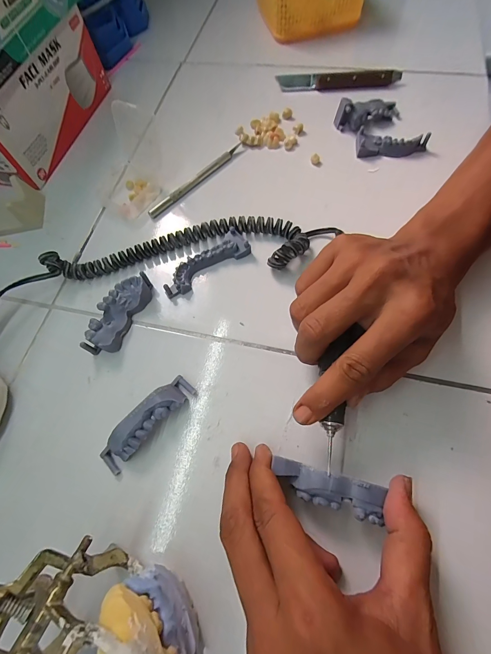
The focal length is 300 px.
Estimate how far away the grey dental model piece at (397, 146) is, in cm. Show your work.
Opposite edges: (355, 142), (426, 147)
Actual span ≈ 7.8 cm
Apparent span = √((426 - 355)² + (147 - 142)²) = 71 px
Depth = focal length × actual span / apparent span = 300 × 7.8 / 71 = 33.0 cm
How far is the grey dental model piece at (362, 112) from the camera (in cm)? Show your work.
Opposite edges: (335, 114), (400, 117)
Actual span ≈ 7.4 cm
Apparent span = √((400 - 335)² + (117 - 114)²) = 65 px
Depth = focal length × actual span / apparent span = 300 × 7.4 / 65 = 34.2 cm
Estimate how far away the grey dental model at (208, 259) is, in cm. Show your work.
Opposite edges: (165, 293), (246, 238)
Actual span ≈ 9.1 cm
Apparent span = √((246 - 165)² + (293 - 238)²) = 98 px
Depth = focal length × actual span / apparent span = 300 × 9.1 / 98 = 27.9 cm
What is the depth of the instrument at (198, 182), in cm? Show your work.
Opposite edges: (149, 215), (241, 144)
Actual span ≈ 12.8 cm
Apparent span = √((241 - 149)² + (215 - 144)²) = 116 px
Depth = focal length × actual span / apparent span = 300 × 12.8 / 116 = 33.1 cm
